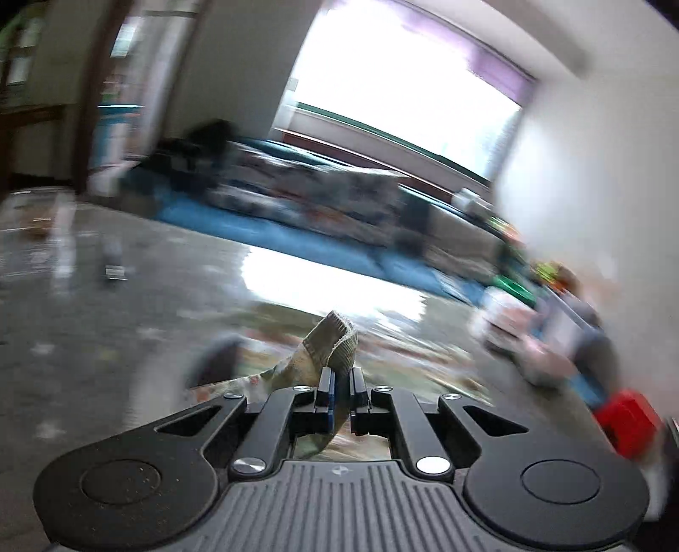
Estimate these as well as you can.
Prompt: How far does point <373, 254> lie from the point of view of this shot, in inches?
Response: It's about 69 inches away.

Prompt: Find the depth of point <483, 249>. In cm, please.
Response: Around 211 centimeters.

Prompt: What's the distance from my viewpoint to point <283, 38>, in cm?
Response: Looks like 146 centimeters.

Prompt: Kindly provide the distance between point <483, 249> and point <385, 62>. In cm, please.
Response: Best guess: 186 centimeters.

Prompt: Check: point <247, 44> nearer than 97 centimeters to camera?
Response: No.

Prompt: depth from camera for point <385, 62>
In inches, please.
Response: The depth is 87 inches.

